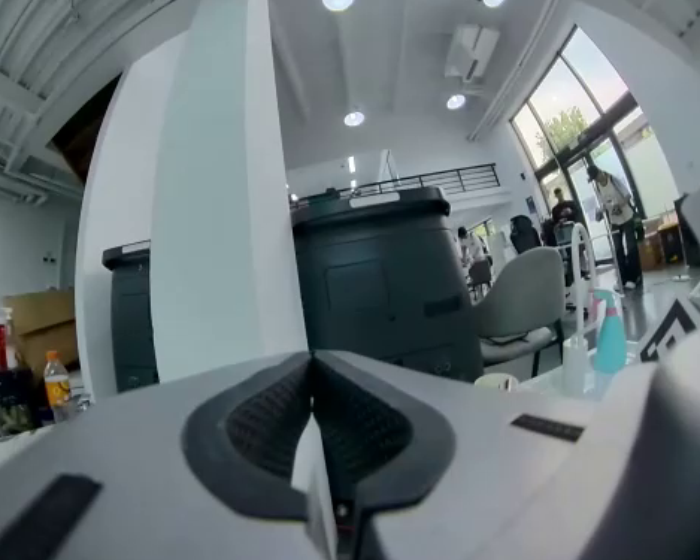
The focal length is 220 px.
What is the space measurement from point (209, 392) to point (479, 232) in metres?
6.931

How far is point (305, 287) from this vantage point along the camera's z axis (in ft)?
1.898

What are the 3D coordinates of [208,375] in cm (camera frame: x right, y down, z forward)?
(-5.6, 4.1, 7.9)

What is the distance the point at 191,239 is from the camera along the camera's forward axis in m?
0.288

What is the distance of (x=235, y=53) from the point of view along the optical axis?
29.5cm

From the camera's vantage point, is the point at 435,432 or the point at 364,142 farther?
the point at 364,142

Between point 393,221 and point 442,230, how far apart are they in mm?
150

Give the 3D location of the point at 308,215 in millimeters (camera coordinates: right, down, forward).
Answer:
(-101, -158, 530)

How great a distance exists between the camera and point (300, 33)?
2592 mm

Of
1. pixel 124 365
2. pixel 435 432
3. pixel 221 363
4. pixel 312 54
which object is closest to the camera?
pixel 435 432

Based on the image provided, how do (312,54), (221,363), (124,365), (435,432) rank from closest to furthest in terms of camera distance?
1. (435,432)
2. (221,363)
3. (124,365)
4. (312,54)

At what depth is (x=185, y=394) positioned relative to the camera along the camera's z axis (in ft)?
0.209

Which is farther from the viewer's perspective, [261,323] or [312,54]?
[312,54]

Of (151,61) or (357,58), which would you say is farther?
(357,58)

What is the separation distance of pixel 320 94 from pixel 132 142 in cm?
488.3

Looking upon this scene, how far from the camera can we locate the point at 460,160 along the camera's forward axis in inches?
207.44

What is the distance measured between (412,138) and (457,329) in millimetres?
6118

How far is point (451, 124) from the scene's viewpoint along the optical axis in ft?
16.797

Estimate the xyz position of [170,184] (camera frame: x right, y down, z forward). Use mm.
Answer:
(-310, -160, 291)

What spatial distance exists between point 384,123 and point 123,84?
19.312 ft

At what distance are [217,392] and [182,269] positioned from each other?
1.005 feet

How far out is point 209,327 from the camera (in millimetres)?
286

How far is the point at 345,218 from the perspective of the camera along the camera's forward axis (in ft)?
1.841
